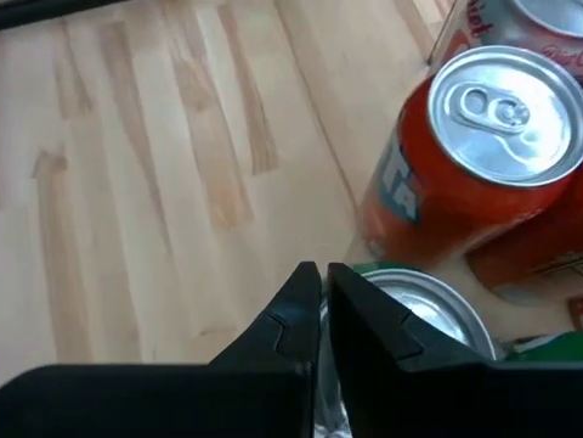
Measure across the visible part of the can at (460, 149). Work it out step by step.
Real size ≈ 5.9 cm
Opposite edges: (415, 92), (518, 223)
Size in pixels = sqrt((518 - 415)^2 + (223 - 92)^2) = 167 px
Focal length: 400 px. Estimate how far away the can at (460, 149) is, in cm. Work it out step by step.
Depth = focal length * real size / size in pixels = 400 * 5.9 / 167 = 14.1 cm
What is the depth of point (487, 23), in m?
0.159
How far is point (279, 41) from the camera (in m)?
0.472
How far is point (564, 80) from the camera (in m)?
0.135
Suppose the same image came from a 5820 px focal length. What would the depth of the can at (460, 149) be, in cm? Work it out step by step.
Depth = focal length * real size / size in pixels = 5820 * 5.9 / 167 = 205.6 cm
